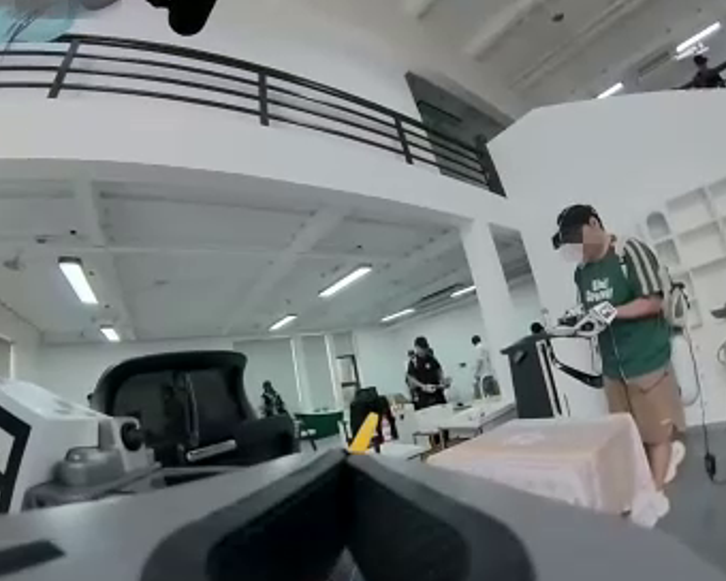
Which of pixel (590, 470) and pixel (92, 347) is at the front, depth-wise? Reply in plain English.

I'd say pixel (590, 470).

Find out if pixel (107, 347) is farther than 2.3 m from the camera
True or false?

True.

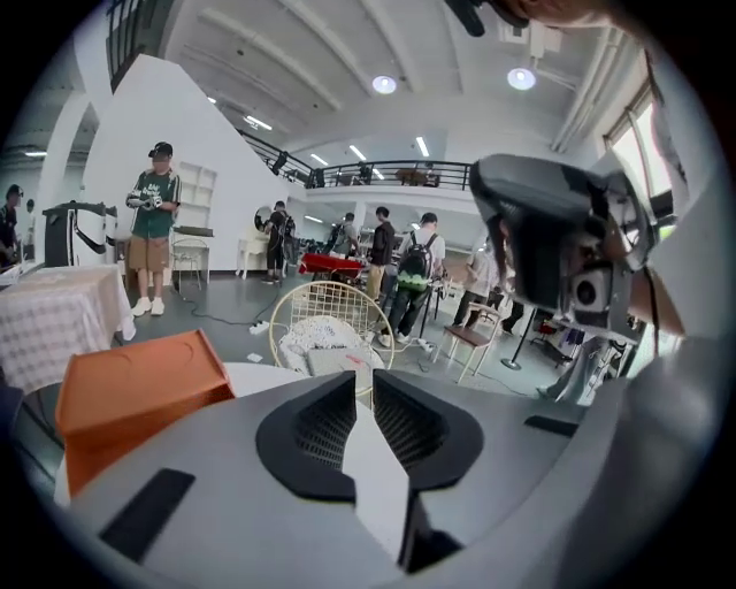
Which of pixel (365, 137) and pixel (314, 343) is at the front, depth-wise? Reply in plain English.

I'd say pixel (314, 343).

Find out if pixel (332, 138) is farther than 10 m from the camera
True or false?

False.

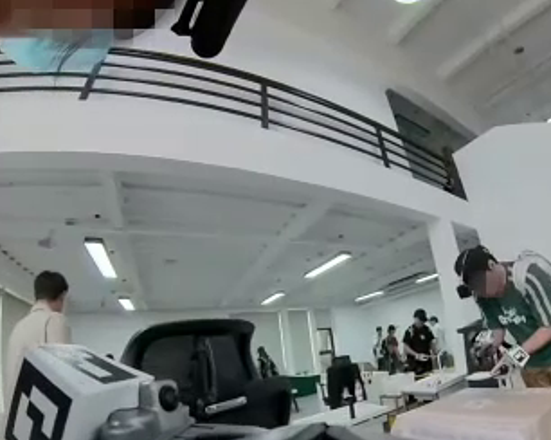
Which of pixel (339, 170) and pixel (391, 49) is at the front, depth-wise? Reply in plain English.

I'd say pixel (339, 170).

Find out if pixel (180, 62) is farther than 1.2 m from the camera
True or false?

True.

